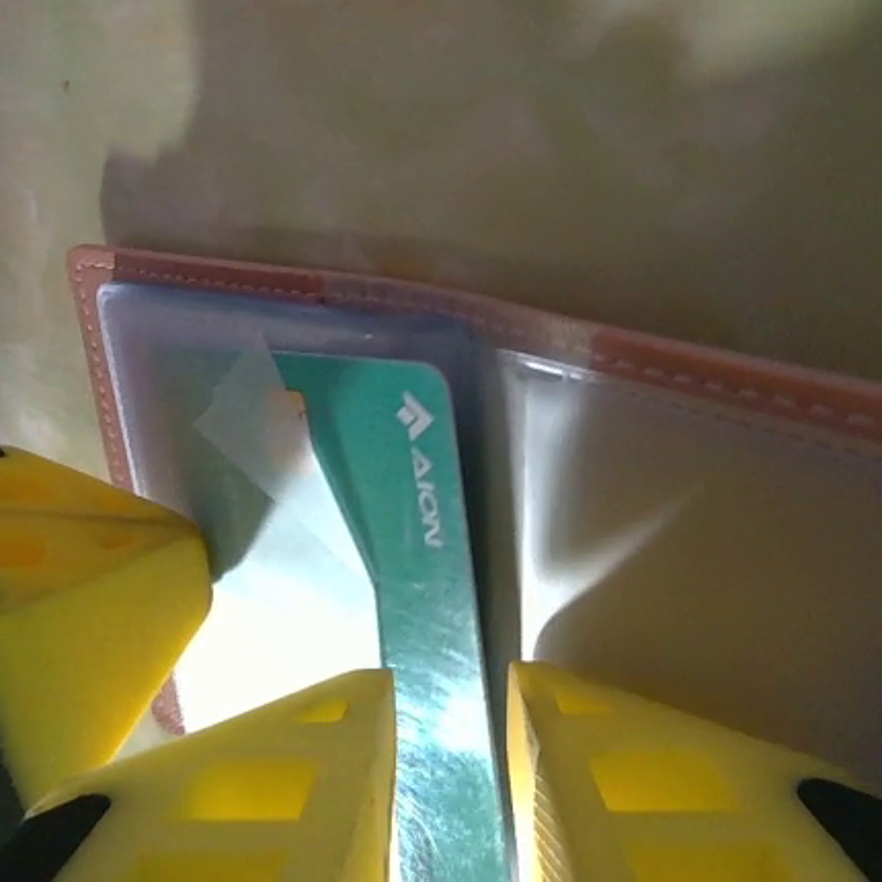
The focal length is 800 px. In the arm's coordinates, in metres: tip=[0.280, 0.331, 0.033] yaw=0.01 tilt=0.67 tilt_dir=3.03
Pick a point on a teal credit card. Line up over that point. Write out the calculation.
Teal credit card: pixel (378, 411)
Where the gripper would land: (529, 630)
Error right in the picture ≈ -0.018 m
Error up in the picture ≈ 0.030 m
Picture right, in the arm's axes = (cos(yaw), sin(yaw)) = (cos(0.01), sin(0.01)) = (1.000, 0.010)
Picture up, in the arm's axes = (-sin(yaw), cos(yaw)) = (-0.010, 1.000)
Move = error right × picture right + error up × picture up = -0.018 × (1.000, 0.010) + 0.030 × (-0.010, 1.000) = (-0.018, 0.030) m
New position = tip + move = (0.280, 0.331) + (-0.018, 0.030) = (0.262, 0.361) m
Distance to move = √((-0.018)² + 0.030²) = 0.035 m
Lined up before moving (within 0.02 m)? 0.035 ≥ 0.02, so no
